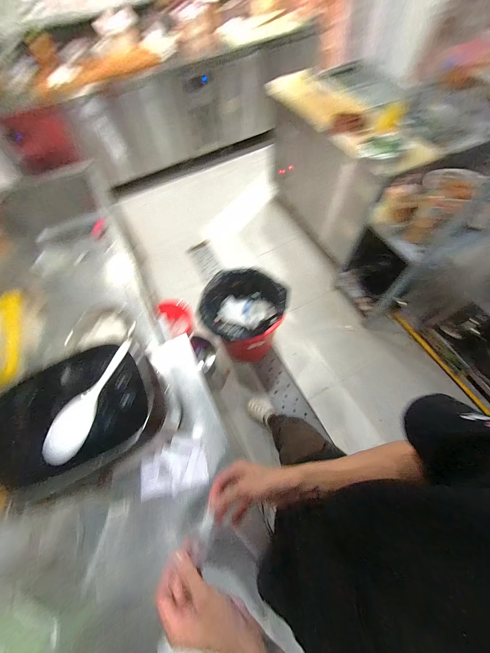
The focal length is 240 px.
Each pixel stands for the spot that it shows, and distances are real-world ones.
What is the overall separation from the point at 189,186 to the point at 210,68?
98.2 centimetres

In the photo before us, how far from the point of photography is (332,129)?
55.90 inches

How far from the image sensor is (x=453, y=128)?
1104 millimetres

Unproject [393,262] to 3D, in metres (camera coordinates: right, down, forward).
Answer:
(0.849, -0.370, 1.356)

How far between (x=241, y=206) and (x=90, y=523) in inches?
84.00

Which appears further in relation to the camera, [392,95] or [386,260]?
[392,95]

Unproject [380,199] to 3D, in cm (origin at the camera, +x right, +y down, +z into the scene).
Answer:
(67.0, -62.9, 116.2)

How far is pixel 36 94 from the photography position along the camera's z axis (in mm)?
1718

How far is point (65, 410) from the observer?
1.515 feet

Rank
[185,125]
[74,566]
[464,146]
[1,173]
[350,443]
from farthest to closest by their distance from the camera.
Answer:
[185,125], [1,173], [350,443], [464,146], [74,566]

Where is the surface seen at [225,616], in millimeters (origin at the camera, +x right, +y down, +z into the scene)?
(-27, 392, 323)

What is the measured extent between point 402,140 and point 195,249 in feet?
4.87

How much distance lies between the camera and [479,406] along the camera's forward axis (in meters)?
1.37

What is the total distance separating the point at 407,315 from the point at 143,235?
1.95 metres

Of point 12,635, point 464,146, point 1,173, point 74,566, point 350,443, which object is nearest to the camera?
point 12,635

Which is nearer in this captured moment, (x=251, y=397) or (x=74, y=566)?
(x=74, y=566)

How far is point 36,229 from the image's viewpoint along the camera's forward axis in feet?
4.45

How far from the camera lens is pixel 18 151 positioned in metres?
1.74

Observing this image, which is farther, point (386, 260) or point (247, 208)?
point (247, 208)

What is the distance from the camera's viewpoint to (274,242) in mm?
2037

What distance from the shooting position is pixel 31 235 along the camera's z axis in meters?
1.31

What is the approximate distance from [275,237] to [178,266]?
85.2cm

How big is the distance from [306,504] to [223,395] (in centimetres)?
109.4
